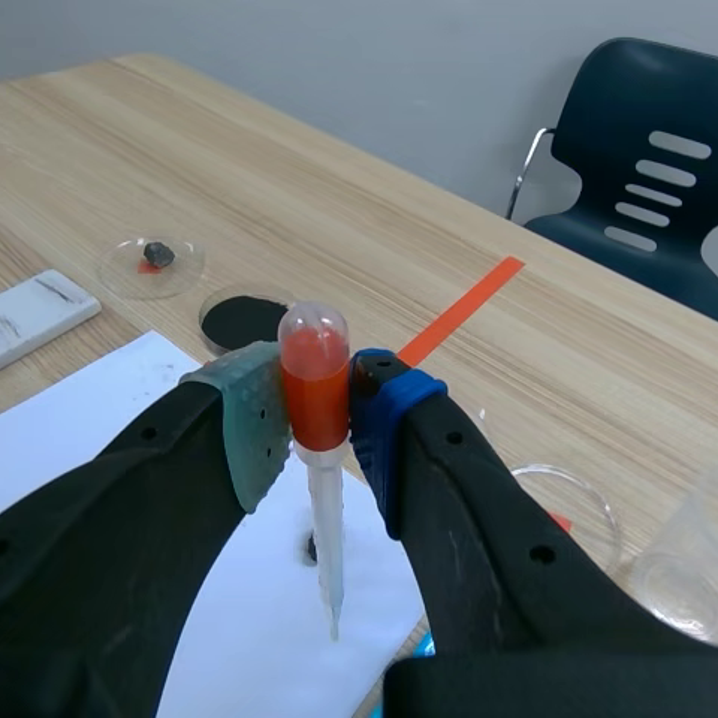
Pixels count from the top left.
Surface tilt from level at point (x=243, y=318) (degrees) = 2
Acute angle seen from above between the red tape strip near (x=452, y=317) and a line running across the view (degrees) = 52
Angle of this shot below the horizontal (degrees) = 45
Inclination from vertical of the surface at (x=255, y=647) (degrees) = 89
